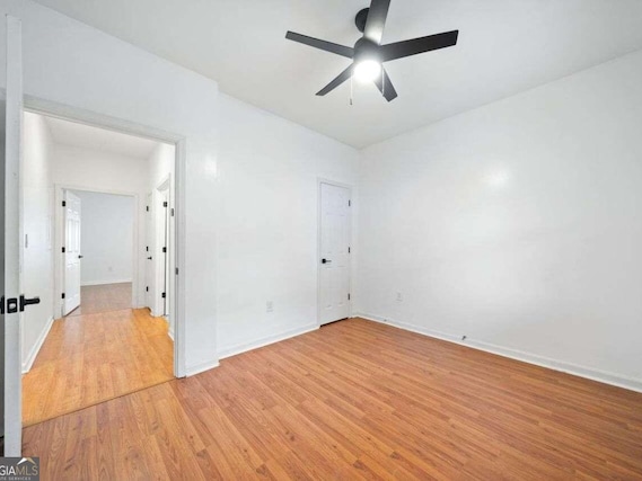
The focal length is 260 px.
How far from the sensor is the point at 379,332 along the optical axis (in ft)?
11.6

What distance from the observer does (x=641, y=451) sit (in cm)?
149

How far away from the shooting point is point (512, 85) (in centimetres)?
255

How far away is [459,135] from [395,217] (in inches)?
52.5

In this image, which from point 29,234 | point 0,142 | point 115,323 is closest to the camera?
point 0,142

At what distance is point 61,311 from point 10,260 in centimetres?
393

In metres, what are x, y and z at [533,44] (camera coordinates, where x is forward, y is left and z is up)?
(2.02, -1.71, 1.58)

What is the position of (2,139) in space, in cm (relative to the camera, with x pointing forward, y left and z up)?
(168, 198, 63)

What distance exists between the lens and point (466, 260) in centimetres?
309

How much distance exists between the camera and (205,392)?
215 cm

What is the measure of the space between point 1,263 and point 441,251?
3.91 metres

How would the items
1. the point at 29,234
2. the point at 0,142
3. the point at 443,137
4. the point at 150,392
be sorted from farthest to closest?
the point at 443,137 > the point at 29,234 > the point at 150,392 > the point at 0,142

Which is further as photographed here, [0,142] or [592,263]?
[592,263]

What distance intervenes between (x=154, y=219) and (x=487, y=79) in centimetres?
497

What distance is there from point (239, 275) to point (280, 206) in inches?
39.3

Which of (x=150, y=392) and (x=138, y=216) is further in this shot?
(x=138, y=216)

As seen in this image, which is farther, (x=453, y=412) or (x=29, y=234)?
(x=29, y=234)

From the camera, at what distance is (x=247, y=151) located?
9.92 feet

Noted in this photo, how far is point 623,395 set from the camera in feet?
6.61

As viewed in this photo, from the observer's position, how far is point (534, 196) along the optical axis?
2598 millimetres

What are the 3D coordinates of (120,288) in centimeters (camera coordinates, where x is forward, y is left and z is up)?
(678, 511, -124)

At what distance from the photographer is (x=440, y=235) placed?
3.34 metres

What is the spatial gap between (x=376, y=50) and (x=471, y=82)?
1.45 meters
